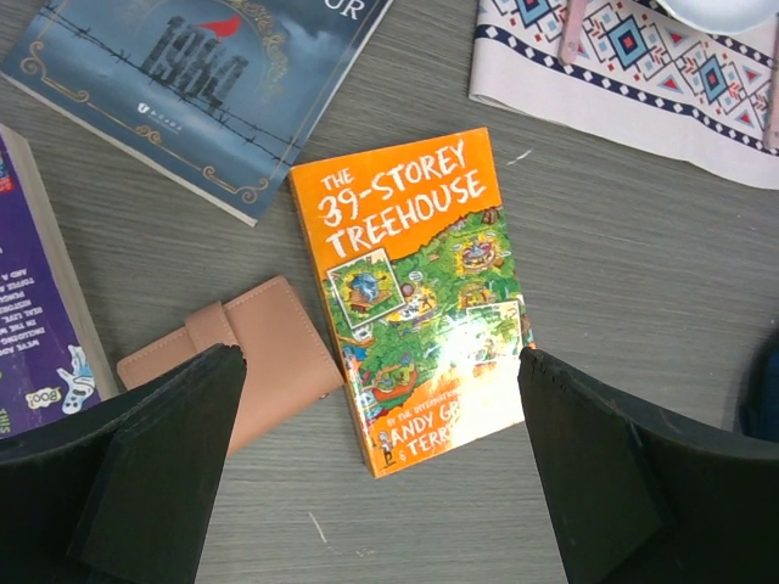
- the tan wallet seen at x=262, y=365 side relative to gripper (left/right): left
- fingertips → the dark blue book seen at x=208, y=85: 0.200 m
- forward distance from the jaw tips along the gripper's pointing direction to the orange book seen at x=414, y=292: 0.112 m
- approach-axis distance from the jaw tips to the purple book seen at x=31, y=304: 0.064 m
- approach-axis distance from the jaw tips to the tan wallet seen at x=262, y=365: 0.064 m
